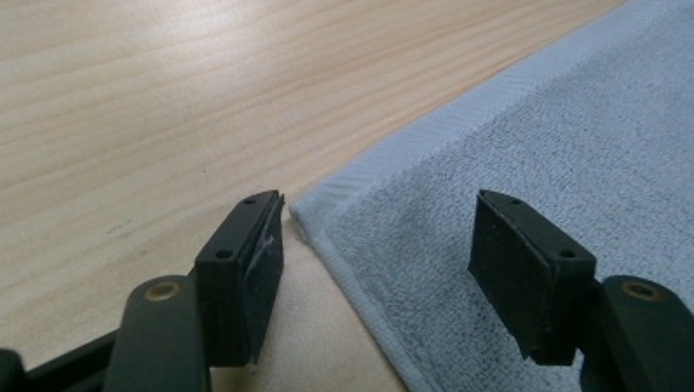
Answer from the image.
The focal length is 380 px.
Question: how far away is pixel (72, 263) from the camera in this shot
Answer: About 10.0cm

Question: Locate the towel and estimate the distance from the camera (centimeters). It may not be in the frame, in which case answer 'not visible'.
Answer: (537, 135), 15.3cm

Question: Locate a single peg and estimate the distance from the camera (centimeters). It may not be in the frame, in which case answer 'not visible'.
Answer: not visible

